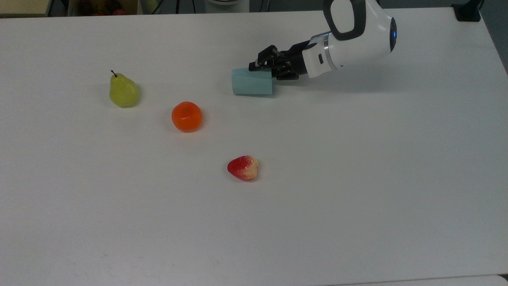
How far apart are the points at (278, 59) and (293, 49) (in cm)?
4.5
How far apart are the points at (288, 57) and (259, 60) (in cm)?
7.4
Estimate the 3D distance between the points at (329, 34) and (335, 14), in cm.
6.8
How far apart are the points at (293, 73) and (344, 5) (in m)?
0.250
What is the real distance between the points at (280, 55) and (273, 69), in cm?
8.9
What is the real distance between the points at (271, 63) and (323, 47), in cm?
15.3
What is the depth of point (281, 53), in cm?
85.5
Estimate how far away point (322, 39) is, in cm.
78.2
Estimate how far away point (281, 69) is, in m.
0.900
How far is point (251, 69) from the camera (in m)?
0.916
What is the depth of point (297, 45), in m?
0.841
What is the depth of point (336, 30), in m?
0.743
